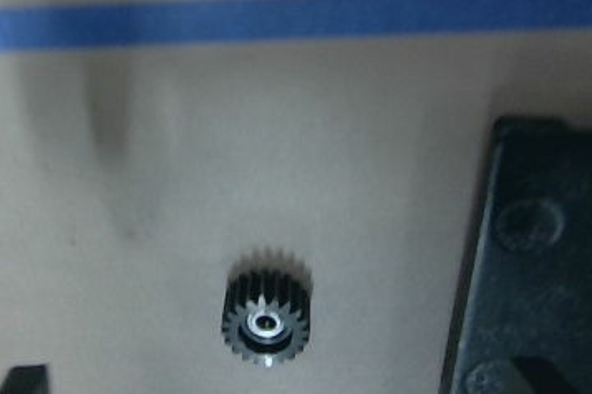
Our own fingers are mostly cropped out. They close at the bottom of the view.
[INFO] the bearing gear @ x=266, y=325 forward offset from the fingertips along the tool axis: 2.9 centimeters.
